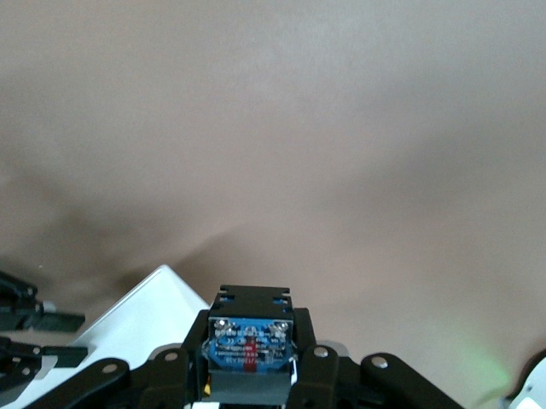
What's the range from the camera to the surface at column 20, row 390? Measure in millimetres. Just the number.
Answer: 251
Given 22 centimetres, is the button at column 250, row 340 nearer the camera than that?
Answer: Yep.
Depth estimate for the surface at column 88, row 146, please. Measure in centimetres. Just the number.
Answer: 34.0
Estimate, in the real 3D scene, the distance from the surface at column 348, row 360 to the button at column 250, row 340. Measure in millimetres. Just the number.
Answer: 37
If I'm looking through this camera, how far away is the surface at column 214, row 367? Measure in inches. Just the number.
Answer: 4.9
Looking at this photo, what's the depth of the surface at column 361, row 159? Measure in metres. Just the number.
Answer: 0.392
